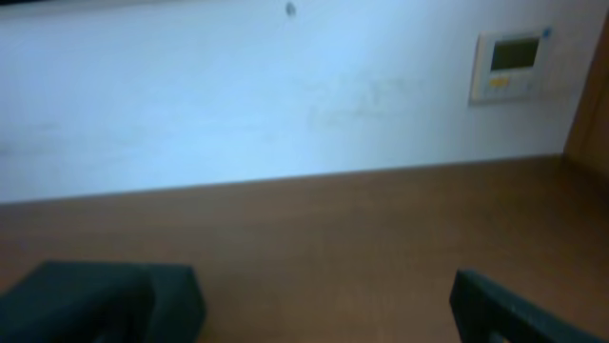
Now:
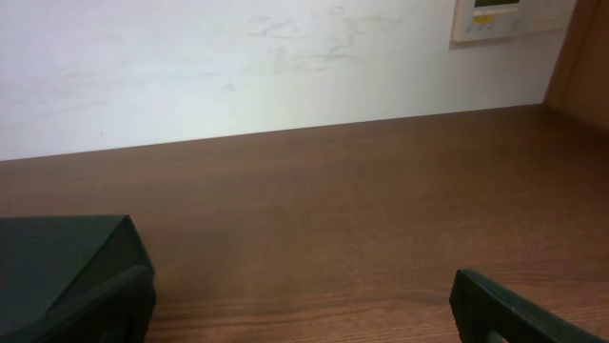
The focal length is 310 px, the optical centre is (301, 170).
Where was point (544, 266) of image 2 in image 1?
hidden
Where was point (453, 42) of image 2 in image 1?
[472, 101]
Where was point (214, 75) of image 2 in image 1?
[256, 129]
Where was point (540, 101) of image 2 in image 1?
[561, 151]
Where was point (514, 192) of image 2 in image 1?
[527, 249]
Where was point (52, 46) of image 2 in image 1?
[126, 106]
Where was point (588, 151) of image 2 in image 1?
[604, 208]
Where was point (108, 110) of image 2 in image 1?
[164, 156]
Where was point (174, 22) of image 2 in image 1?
[225, 86]
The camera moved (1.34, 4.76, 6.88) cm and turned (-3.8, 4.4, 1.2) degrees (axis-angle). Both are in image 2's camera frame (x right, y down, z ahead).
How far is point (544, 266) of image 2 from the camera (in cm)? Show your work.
Match in image 1: hidden, so can't triangulate
Estimated depth ~ 29.9 cm
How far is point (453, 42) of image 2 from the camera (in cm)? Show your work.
Match in image 1: (472, 101)
Lens distortion: small
Corrected for the turn = (472, 101) rotated by (3.8, -4.4, -1.2) degrees = (443, 79)
Shift in y = 79 - 42 = 37 px
Pixels from centre = 79 - 170 = -91 px
Depth = (focal length * move down - pixels from centre * move ahead) / shift = (310 * 4.76 - (-91) * 6.88) / 37 = (1475.6 - (-626.08)) / 37 = 2101.68 / 37 = 56.8 cm
